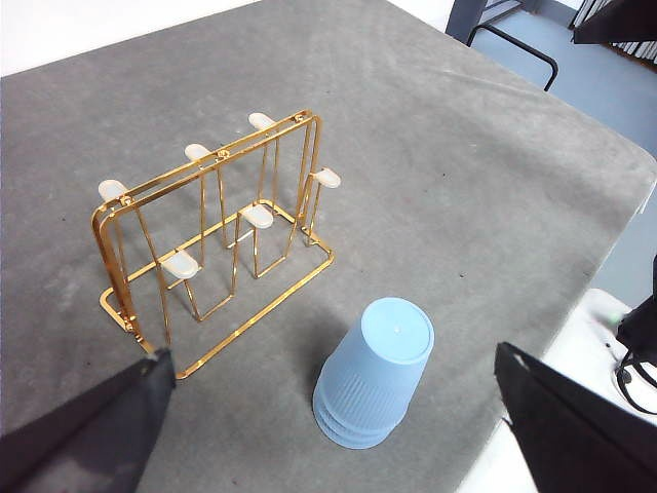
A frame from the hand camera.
[request] which is deeper the spot at pixel (x=31, y=370) or the spot at pixel (x=474, y=66)
1: the spot at pixel (x=474, y=66)
2: the spot at pixel (x=31, y=370)
[reply] 1
[request] Verify: the spot at pixel (x=195, y=201) has smaller depth from the camera than the spot at pixel (x=501, y=383).
1: No
2: Yes
[reply] 1
[request] So how far is the spot at pixel (x=84, y=220) from the spot at pixel (x=495, y=286)?
1: 29.8cm
2: 50.5cm
[reply] 2
[request] Estimate, in the real 3D scene, the distance from the spot at pixel (x=195, y=201) to the spot at pixel (x=209, y=180).
1: 7.8cm
2: 4.4cm
3: 13.9cm
4: 2.4cm
[reply] 2
[request] What distance separates the spot at pixel (x=209, y=180) from the camera?
1: 62.2cm
2: 39.3cm
[reply] 1
[request] I want to know how far the spot at pixel (x=84, y=220) is from the camera.
1: 32.0cm
2: 54.6cm
3: 18.7cm
4: 93.2cm
[reply] 2
[request] What's the distance from my viewpoint to the spot at pixel (x=495, y=286)?
1: 13.1cm
2: 21.7cm
3: 59.6cm
4: 36.0cm
[reply] 3
